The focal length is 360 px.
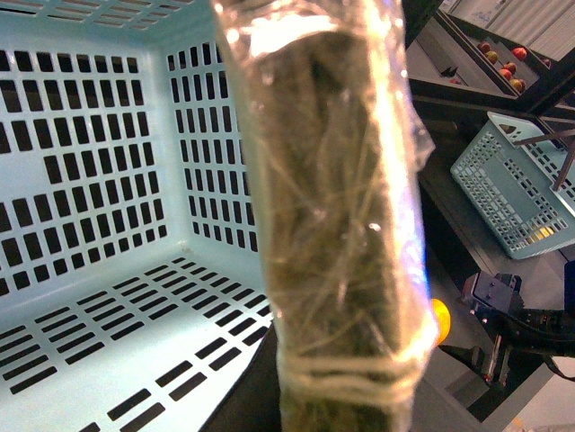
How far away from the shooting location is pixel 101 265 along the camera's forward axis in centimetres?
32.3

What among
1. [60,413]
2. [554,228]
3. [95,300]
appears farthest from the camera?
[554,228]

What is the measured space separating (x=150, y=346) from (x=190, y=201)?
150 mm

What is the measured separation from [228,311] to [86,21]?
0.259m

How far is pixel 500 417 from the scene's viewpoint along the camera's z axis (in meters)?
0.531

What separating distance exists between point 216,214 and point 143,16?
0.173 metres

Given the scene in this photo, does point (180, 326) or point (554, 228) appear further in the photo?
point (554, 228)

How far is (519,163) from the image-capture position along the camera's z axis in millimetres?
904

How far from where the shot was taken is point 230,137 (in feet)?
0.989

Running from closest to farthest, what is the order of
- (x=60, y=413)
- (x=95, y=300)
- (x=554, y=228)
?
1. (x=60, y=413)
2. (x=95, y=300)
3. (x=554, y=228)

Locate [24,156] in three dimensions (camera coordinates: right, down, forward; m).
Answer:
(-0.198, -0.049, 0.268)

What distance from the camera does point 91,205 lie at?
306 millimetres

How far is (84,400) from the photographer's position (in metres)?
0.227

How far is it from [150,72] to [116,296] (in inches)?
7.88

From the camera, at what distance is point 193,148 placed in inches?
13.23

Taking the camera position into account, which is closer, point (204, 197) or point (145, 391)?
point (145, 391)

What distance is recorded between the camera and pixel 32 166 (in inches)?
10.70

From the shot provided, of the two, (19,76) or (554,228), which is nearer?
(19,76)

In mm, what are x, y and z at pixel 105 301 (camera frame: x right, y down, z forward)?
(-157, 69, 307)

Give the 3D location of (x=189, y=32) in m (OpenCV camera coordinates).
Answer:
(-0.081, -0.155, 0.293)

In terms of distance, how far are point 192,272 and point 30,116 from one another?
0.180m

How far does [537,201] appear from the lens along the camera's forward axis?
2.899ft

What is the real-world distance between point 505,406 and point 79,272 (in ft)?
1.995
